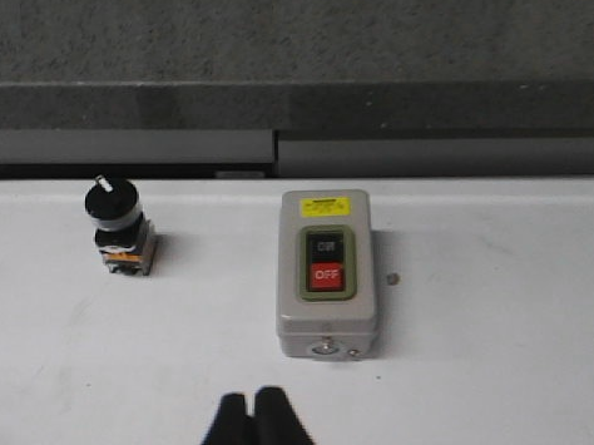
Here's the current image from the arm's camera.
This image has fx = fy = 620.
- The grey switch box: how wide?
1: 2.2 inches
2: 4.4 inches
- 1
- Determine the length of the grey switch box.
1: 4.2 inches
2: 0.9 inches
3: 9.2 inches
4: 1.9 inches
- 1
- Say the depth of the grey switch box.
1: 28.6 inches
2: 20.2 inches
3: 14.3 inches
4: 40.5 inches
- 3
